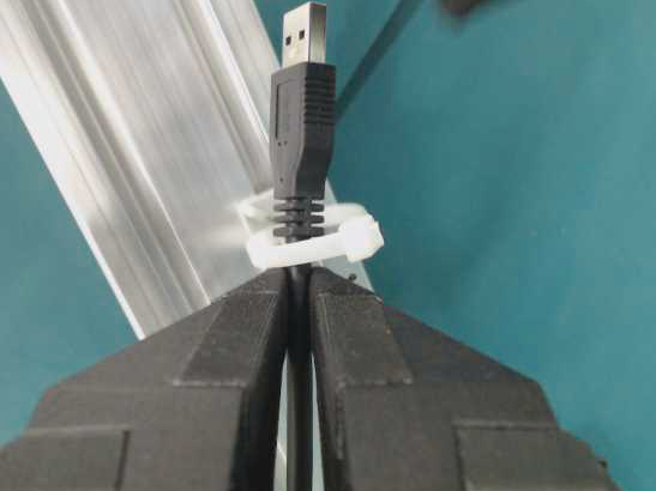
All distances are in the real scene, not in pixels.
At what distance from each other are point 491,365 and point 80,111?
0.11m

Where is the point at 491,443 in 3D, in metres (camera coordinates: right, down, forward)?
(0.017, 0.021, 0.081)

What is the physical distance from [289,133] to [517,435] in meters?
0.07

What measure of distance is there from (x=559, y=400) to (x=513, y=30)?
125 mm

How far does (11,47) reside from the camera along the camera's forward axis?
16.6 centimetres

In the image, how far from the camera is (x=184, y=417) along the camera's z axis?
0.08 m

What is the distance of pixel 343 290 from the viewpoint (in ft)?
0.45

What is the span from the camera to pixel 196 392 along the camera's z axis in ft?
0.30

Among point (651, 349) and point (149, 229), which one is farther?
point (651, 349)

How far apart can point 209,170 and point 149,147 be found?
0.01m

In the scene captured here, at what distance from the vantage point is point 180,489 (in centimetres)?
7.7

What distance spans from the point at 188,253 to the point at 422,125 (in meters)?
0.09

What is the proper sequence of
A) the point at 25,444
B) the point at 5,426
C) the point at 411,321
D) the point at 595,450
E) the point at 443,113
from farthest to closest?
the point at 595,450, the point at 443,113, the point at 5,426, the point at 411,321, the point at 25,444

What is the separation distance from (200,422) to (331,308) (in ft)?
0.15

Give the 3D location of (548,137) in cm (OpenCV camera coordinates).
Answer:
(7.1, -3.5, 25.6)

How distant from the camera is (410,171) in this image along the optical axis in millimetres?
241

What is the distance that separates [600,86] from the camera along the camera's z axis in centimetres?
26.0

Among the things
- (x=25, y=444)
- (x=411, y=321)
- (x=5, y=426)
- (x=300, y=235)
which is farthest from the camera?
(x=5, y=426)

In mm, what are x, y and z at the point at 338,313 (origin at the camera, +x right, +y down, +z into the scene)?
(2, 11, 125)

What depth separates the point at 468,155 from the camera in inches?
9.72

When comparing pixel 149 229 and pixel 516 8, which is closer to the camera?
pixel 149 229

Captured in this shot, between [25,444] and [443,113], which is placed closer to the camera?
[25,444]

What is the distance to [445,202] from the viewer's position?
0.25m
